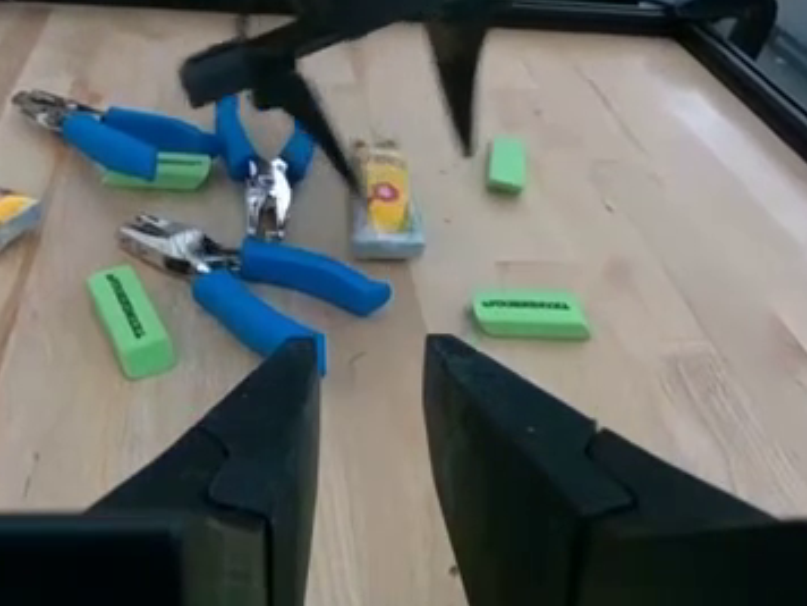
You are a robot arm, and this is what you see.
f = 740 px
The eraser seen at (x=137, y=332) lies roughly 21.8 cm from the fingertips.
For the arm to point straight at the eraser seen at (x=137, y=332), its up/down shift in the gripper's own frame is 9.0 cm down.
